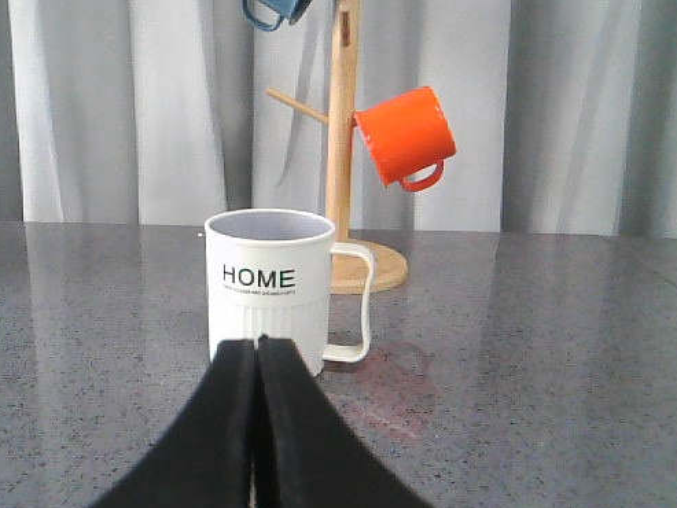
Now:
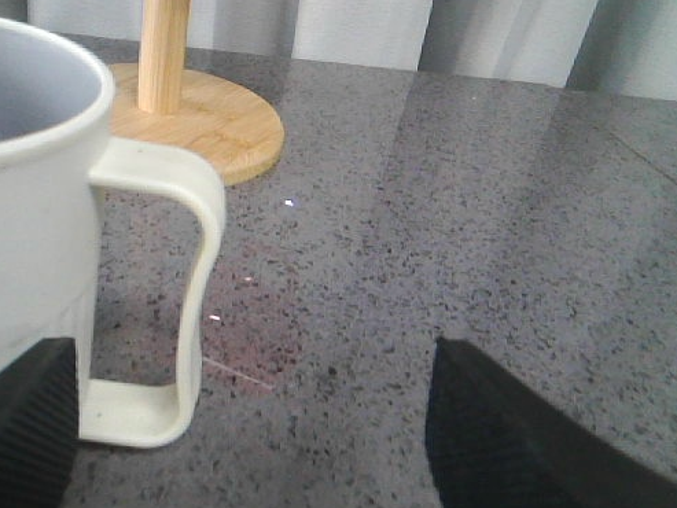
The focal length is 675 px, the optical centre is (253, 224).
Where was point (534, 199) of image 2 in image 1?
[564, 294]
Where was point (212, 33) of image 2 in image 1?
[361, 220]
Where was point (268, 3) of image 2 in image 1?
[395, 199]
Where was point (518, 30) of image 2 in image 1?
[566, 201]
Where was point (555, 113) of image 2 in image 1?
[597, 250]
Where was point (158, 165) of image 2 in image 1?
[351, 247]
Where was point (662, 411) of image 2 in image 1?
[607, 372]
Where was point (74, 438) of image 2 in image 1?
on the gripper
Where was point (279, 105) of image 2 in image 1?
[405, 254]
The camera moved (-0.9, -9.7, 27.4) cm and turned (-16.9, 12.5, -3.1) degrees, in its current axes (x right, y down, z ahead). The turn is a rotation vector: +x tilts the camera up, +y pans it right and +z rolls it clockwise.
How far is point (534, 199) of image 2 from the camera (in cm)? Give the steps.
Match in image 1: (564, 294)
Lens distortion: small
Without the rotation = (564, 294) rotated by (16.9, -12.5, 3.1) degrees = (402, 107)
Parallax in x = 402 - 534 = -132 px
Pixels from centre = 402 - 253 = 149 px
Depth = (focal length · move right - pixels from centre · move ahead) / parallax = (675 · (-0.9) - 149 · 27.4) / (-132) = (-607.5 - 4082.6) / (-132) = -4690.1 / (-132) = 35.5 cm
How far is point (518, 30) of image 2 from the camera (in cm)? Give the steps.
Match in image 1: (566, 201)
Lens distortion: small
Without the rotation = (566, 201) rotated by (16.9, -12.5, 3.1) degrees = (417, 16)
Parallax in x = 417 - 518 = -101 px
Pixels from centre = 417 - 253 = 164 px
Depth = (focal length · move right - pixels from centre · move ahead) / parallax = (675 · (-0.9) - 164 · 27.4) / (-101) = (-607.5 - 4493.6) / (-101) = -5101.1 / (-101) = 50.5 cm
